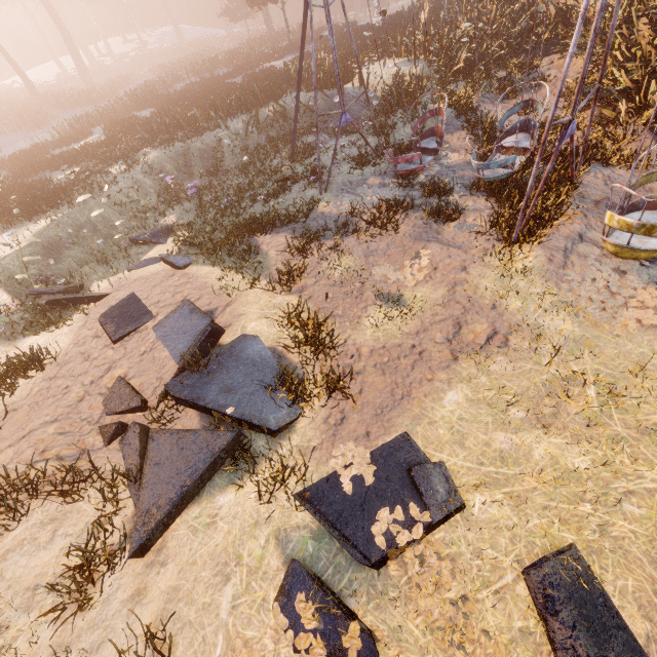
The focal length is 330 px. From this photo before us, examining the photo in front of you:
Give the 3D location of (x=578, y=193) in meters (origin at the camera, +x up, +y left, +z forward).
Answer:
(3.12, -5.77, 7.58)

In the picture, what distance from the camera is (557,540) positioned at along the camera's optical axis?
3.48 metres

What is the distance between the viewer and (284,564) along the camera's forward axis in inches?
152

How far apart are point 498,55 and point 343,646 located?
20784 millimetres

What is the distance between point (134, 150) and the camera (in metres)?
15.8

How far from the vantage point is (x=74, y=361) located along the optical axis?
24.2 ft

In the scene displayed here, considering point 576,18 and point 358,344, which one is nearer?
point 358,344

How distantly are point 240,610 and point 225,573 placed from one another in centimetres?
43

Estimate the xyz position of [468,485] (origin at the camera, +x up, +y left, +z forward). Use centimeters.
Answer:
(-191, -171, 401)

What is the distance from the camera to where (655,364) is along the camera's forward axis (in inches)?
184

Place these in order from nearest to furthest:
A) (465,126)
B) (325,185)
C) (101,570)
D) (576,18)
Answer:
1. (101,570)
2. (325,185)
3. (465,126)
4. (576,18)

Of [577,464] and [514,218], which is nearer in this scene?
[577,464]

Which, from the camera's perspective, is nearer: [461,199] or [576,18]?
[461,199]

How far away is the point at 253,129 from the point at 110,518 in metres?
15.8

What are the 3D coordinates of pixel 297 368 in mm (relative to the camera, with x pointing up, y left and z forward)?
(-704, 558, 5852)

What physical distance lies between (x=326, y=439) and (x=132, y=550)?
2.76m

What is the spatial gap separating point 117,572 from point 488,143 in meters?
13.0

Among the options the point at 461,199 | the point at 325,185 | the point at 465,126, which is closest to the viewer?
the point at 461,199

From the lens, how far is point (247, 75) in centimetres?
2409

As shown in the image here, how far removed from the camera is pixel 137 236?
10.8 meters

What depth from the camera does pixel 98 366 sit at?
7082mm

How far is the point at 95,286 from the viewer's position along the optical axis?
955cm

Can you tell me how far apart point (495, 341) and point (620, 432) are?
6.22 ft
